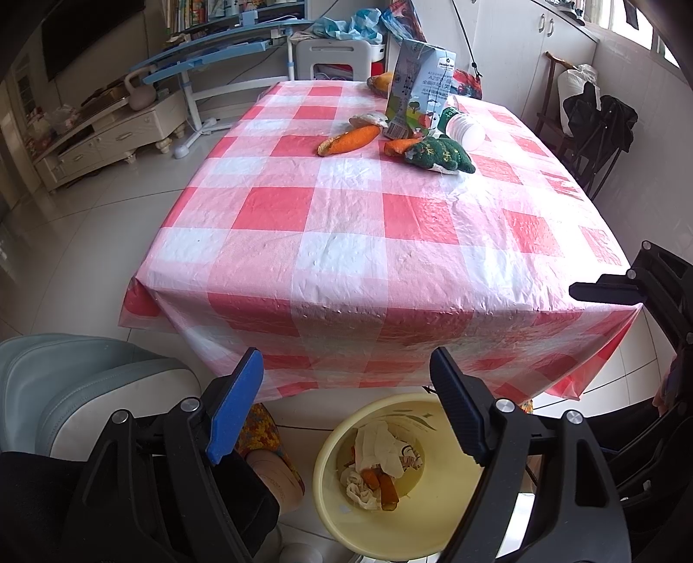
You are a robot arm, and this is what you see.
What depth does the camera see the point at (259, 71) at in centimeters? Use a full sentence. The scene depth at the point at (259, 71) is 104.9 cm.
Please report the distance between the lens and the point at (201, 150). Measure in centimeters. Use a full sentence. Relative to the camera, the point at (201, 150) sits at a depth of 108.4 cm.
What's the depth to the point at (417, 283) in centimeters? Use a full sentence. From the lens, the point at (417, 283) is about 15.8 cm away.
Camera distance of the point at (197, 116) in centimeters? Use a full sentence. From where the picture was taken, the point at (197, 116) is about 110.5 cm away.
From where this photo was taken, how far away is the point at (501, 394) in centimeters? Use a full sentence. Along the camera's viewing axis, the point at (501, 394) is 34.4 cm out.
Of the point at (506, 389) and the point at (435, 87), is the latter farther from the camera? no
